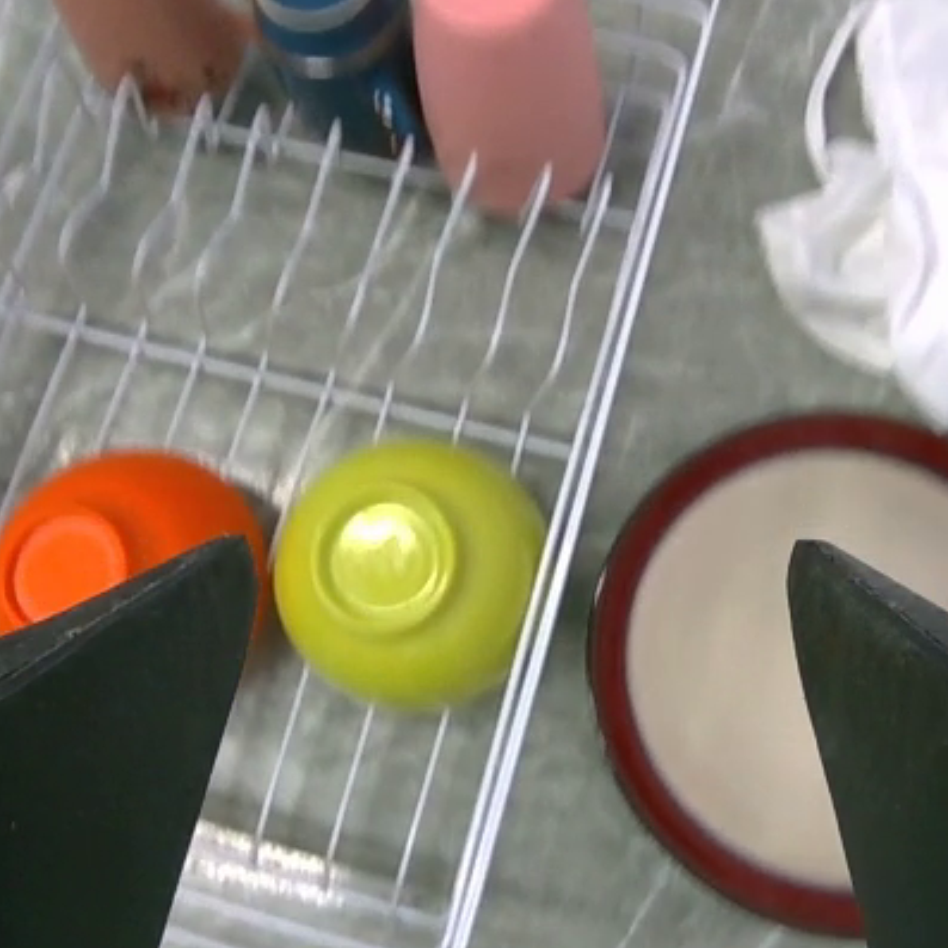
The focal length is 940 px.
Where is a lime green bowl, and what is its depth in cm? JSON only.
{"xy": [411, 545], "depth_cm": 32.9}
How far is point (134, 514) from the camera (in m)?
0.350
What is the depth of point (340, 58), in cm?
36.8
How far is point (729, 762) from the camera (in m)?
0.374
